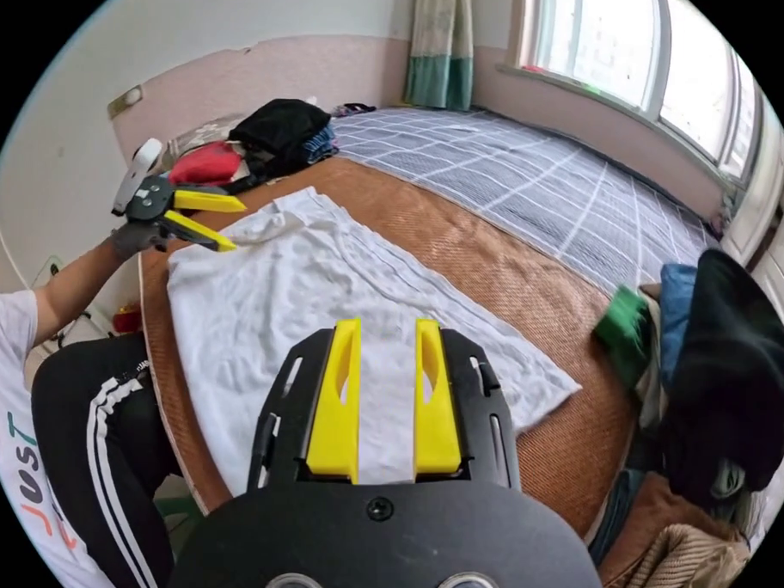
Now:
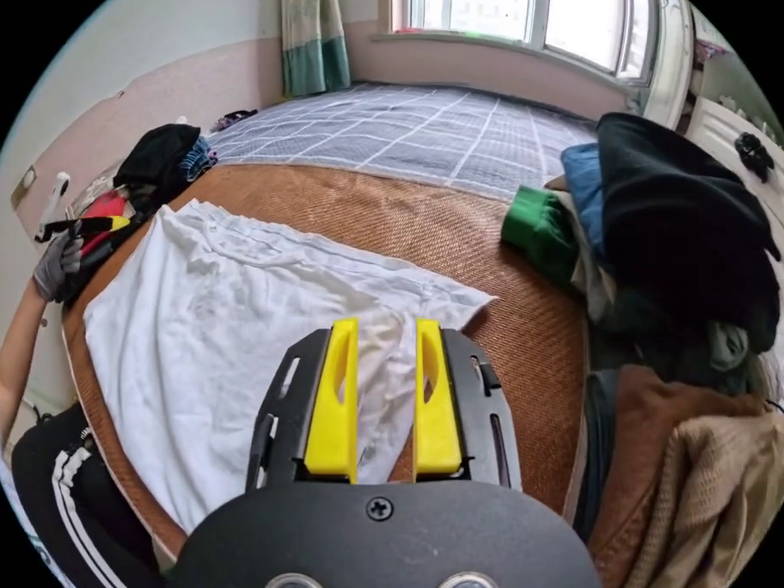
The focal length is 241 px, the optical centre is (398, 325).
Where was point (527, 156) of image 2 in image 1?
[627, 241]
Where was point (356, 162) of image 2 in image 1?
[478, 204]
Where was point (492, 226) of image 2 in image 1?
[587, 314]
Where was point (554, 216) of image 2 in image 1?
[641, 324]
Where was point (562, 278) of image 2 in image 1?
[629, 383]
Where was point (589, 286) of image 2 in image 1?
[647, 397]
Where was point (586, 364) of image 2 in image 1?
[622, 460]
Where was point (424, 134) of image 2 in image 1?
[539, 190]
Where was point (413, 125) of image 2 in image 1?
[530, 176]
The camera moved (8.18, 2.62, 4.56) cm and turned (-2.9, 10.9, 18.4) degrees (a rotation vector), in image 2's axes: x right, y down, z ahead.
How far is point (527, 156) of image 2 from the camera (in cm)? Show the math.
Same point in image 1: (627, 241)
Lens distortion: too large to triangulate
Estimated depth: about 51.8 cm
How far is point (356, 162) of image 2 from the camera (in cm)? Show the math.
Same point in image 1: (478, 204)
Lens distortion: too large to triangulate
Estimated depth: about 46.4 cm
